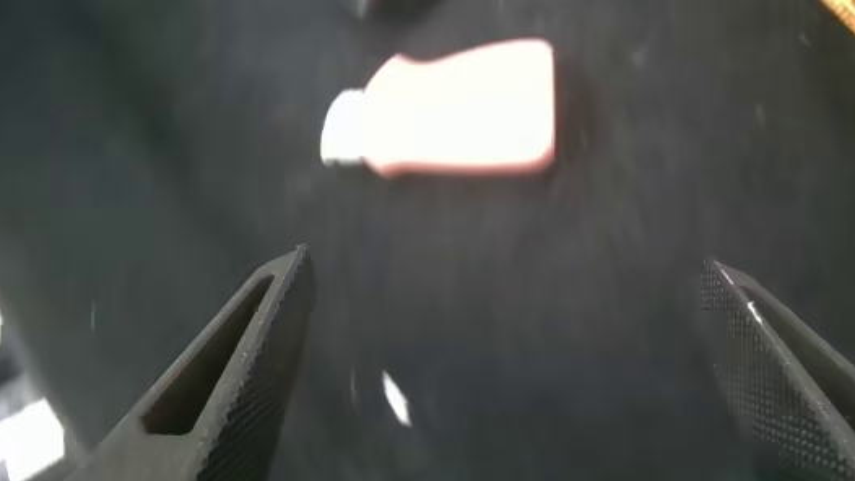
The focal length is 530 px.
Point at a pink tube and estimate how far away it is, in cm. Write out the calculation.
Position in the image: (459, 127)
Edge pixels: (330, 107), (555, 107)
Span in pixels = 555 - 330 = 225 px
True span ≈ 11.4 cm
Depth = focal length * true span / span in pixels = 530 * 11.4 / 225 = 26.9 cm
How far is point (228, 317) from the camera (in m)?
0.10
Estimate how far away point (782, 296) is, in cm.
23.5
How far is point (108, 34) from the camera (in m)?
0.33
